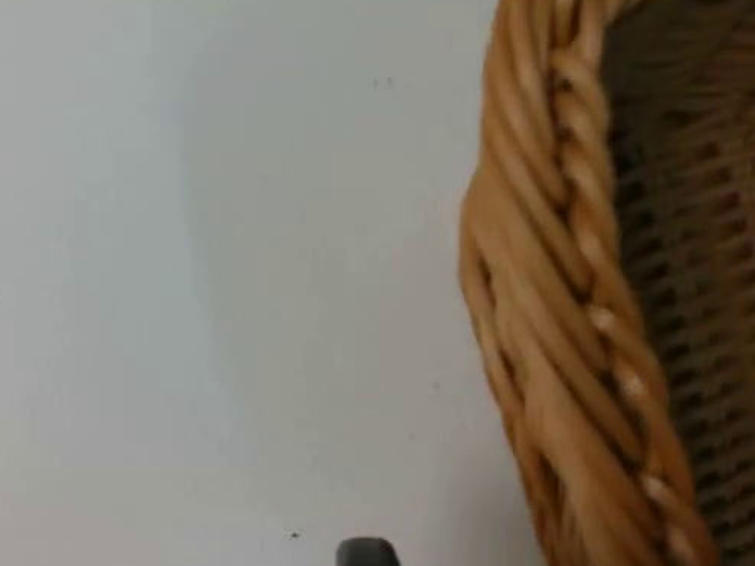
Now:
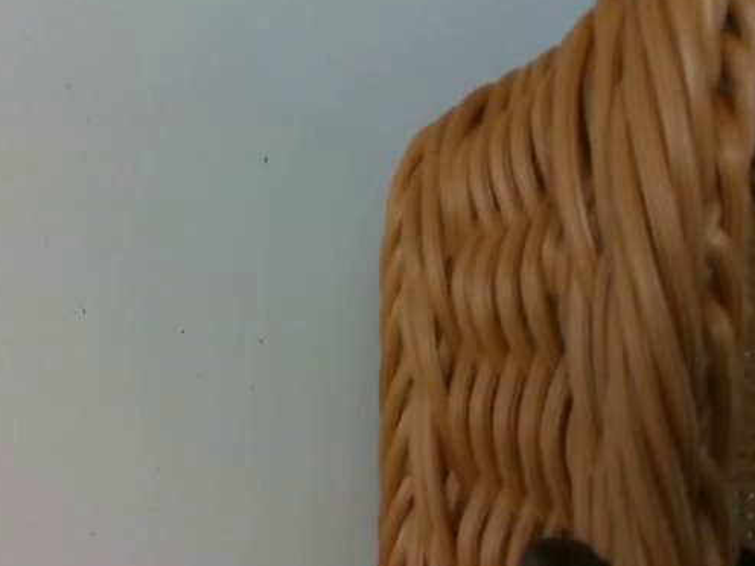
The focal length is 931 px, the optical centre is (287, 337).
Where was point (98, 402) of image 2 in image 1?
[423, 198]
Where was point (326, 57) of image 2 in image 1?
out of view
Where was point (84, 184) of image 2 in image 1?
out of view
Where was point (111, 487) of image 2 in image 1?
[455, 316]
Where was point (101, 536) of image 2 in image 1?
[448, 384]
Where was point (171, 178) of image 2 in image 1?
out of view
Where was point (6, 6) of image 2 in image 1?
out of view
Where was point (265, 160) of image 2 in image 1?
out of view
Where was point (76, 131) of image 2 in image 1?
out of view
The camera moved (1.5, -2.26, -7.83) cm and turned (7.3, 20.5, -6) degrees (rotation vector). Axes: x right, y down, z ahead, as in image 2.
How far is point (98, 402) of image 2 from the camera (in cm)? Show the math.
Match in image 1: (423, 198)
Lens distortion: small
Without the rotation = (423, 198) rotated by (-7.3, -20.5, 6) degrees = (94, 315)
Parallax in y = 315 − 402 = -87 px
Pixels from centre = 315 − 337 = -22 px
Depth = (focal length × move down − pixels from centre × move ahead) ÷ parallax = (931 × (-2.26) − (-22) × (-7.83)) ÷ (-87) = (-2104.06 − 172.26) ÷ (-87) = -2276.32 ÷ (-87) = 26.2 cm
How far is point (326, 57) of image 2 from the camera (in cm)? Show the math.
Match in image 1: out of view, so can't triangulate
Depth by eye ≈ 32.3 cm
